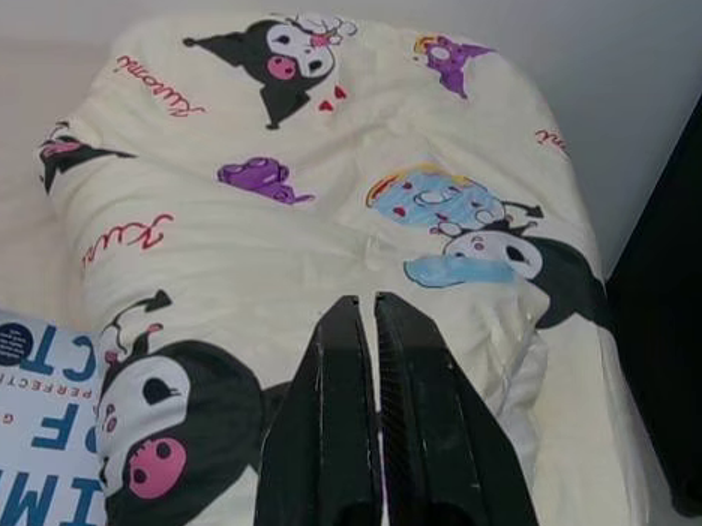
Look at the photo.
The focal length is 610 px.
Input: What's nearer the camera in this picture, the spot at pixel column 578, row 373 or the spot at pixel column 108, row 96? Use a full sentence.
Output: Of the spot at pixel column 578, row 373 and the spot at pixel column 108, row 96, the shallower in depth is the spot at pixel column 578, row 373.
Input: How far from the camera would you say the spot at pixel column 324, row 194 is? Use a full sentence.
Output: The distance from the camera to the spot at pixel column 324, row 194 is 68.7 centimeters.
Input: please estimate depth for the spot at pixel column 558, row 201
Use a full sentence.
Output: The camera sees the spot at pixel column 558, row 201 at a depth of 72.0 centimeters.
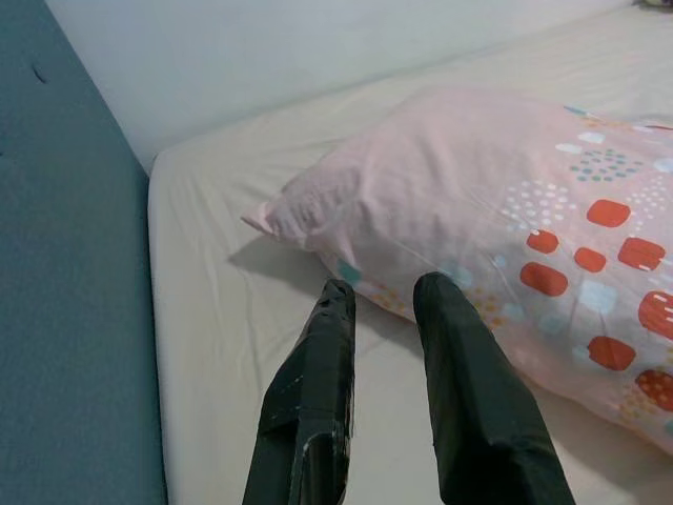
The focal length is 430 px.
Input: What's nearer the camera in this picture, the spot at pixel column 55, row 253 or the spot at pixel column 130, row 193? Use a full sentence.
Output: Of the spot at pixel column 55, row 253 and the spot at pixel column 130, row 193, the shallower in depth is the spot at pixel column 55, row 253.
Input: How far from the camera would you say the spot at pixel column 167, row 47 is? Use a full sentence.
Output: The distance from the camera to the spot at pixel column 167, row 47 is 81.1 centimeters.
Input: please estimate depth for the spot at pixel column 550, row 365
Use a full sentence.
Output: The camera sees the spot at pixel column 550, row 365 at a depth of 38.1 centimeters.
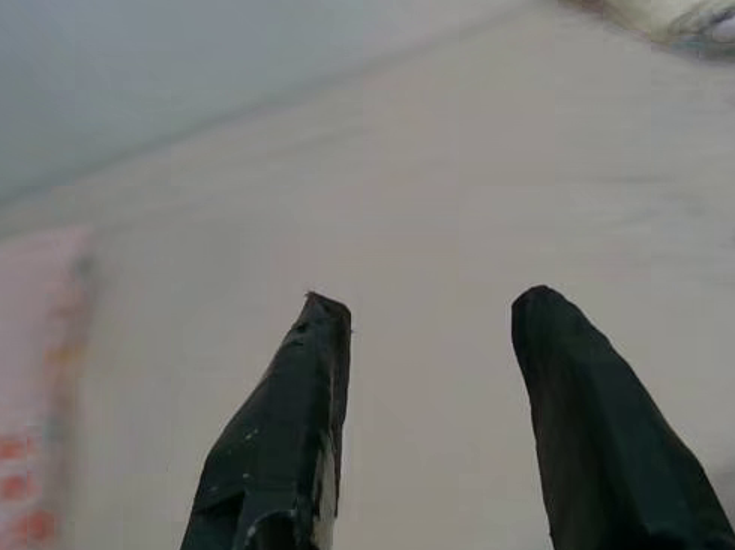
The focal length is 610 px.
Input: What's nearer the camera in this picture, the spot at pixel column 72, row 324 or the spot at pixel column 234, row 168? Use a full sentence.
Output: Of the spot at pixel column 72, row 324 and the spot at pixel column 234, row 168, the shallower in depth is the spot at pixel column 72, row 324.
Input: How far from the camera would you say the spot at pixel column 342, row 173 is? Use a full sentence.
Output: The distance from the camera to the spot at pixel column 342, row 173 is 85.5 centimeters.
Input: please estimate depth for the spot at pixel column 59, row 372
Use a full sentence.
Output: The camera sees the spot at pixel column 59, row 372 at a depth of 60.8 centimeters.
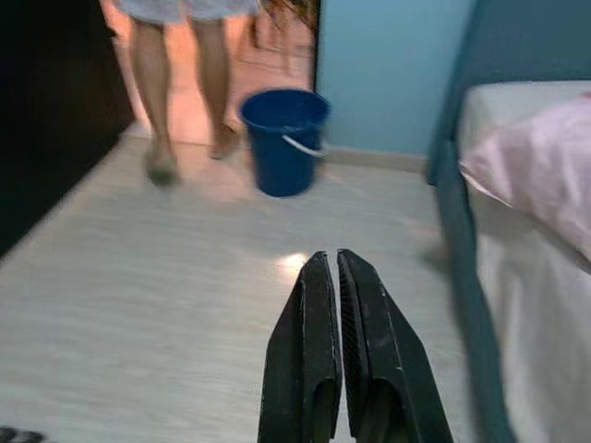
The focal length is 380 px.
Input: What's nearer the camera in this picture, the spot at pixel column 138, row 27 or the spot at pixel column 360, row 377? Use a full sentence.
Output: Of the spot at pixel column 138, row 27 and the spot at pixel column 360, row 377, the shallower in depth is the spot at pixel column 360, row 377.
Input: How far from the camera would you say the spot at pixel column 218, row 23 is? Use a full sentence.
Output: The distance from the camera to the spot at pixel column 218, row 23 is 118.9 centimeters.
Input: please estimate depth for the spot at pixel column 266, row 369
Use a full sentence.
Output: The camera sees the spot at pixel column 266, row 369 at a depth of 7.7 centimeters.
